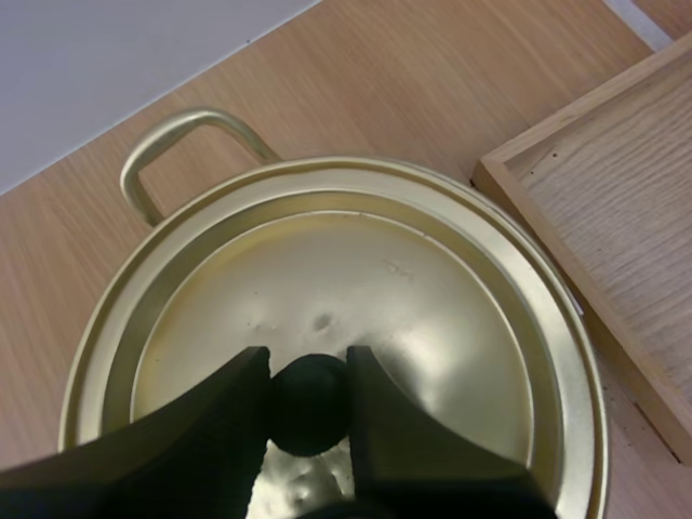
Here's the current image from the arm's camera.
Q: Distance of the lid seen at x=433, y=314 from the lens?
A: I'd estimate 5.5 in.
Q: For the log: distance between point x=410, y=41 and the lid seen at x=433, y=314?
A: My estimate is 7.1 in.
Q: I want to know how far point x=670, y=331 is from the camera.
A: Somewhere near 7.4 in.
